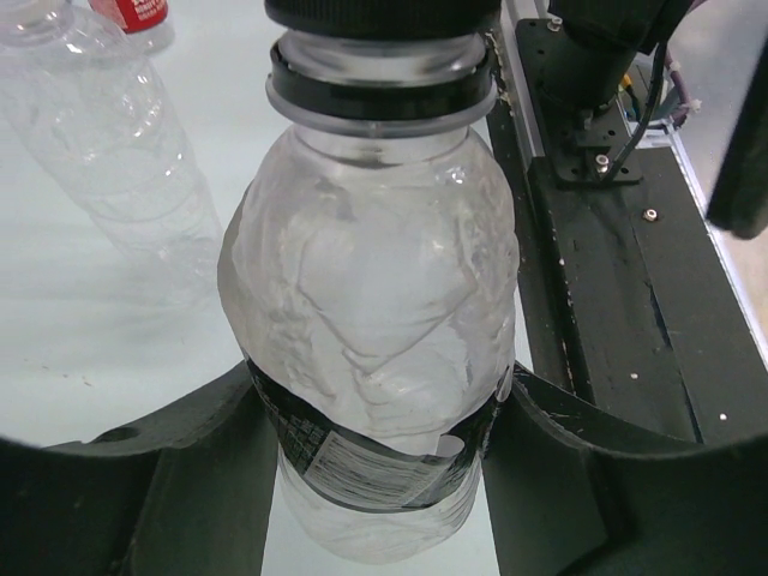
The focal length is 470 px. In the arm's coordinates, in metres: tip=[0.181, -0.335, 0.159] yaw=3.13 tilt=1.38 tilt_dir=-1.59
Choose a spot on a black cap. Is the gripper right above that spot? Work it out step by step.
Black cap: pixel (342, 18)
Spot straight below the gripper: (382, 347)
Offset right in the image ≈ -0.004 m
Offset up in the image ≈ -0.001 m
Image right, in the arm's axes = (cos(yaw), sin(yaw)) = (cos(3.13), sin(3.13)) = (-1.000, 0.012)
Image up, in the arm's axes = (-sin(yaw), cos(yaw)) = (-0.012, -1.000)
Move = offset right × image right + offset up × image up = -0.004 × (-1.000, 0.012) + (-0.001) × (-0.012, -1.000) = (0.004, 0.001) m
Target = tip + move = (0.181, -0.335) + (0.004, 0.001) = (0.185, -0.334) m
Length of the move = √(0.004² + 0.001²) = 0.004 m
Lined up (within 0.02 m)? 0.004 < 0.02, so yes
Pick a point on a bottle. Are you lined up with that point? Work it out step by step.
Bottle: pixel (87, 105)
Spot straight below the gripper: (382, 347)
Offset right in the image ≈ -0.115 m
Offset up in the image ≈ 0.096 m
Image right, in the arm's axes = (cos(yaw), sin(yaw)) = (cos(3.13), sin(3.13)) = (-1.000, 0.012)
Image up, in the arm's axes = (-sin(yaw), cos(yaw)) = (-0.012, -1.000)
Move = offset right × image right + offset up × image up = -0.115 × (-1.000, 0.012) + 0.096 × (-0.012, -1.000) = (0.114, -0.097) m
Target = tip + move = (0.181, -0.335) + (0.114, -0.097) = (0.295, -0.432) m
Length of the move = √(0.114² + (-0.097)²) = 0.150 m
Lined up (within 0.02 m)? 0.150 ≥ 0.02, so no
